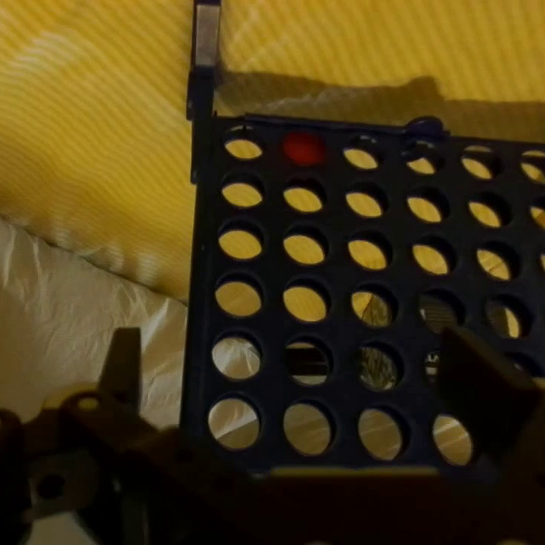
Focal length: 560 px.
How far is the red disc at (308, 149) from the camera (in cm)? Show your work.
Actual size ≈ 2.5 cm
Edges: (282, 149), (325, 149)
Size in the image = 325 − 282 = 43 px
Distance = focal length × actual size ÷ size in the image = 560 × 2.5 ÷ 43 = 32.6 cm
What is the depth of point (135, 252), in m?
0.54
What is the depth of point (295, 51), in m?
0.32
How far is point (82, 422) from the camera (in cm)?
11.0
